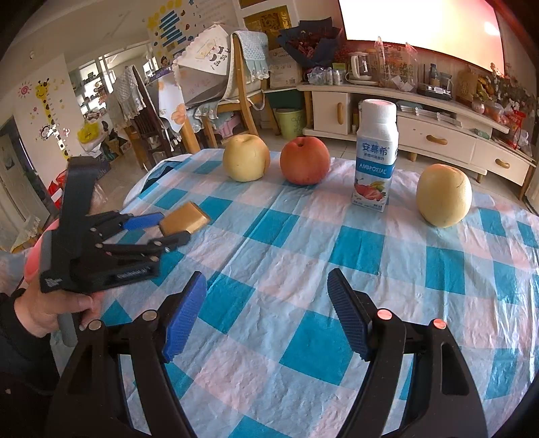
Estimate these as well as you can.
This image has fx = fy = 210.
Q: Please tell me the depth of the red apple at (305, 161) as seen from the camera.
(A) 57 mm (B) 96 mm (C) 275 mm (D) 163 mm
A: (C)
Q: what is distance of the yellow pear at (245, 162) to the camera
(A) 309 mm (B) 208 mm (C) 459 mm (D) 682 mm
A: (A)
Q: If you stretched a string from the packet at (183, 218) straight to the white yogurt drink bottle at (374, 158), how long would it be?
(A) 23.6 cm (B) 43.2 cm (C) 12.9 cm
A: (A)
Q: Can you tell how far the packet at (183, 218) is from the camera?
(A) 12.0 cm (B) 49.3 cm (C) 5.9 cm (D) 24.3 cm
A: (D)
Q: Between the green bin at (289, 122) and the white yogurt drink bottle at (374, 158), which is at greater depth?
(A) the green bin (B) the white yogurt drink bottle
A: (A)
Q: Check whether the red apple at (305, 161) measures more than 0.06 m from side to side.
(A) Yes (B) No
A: (A)
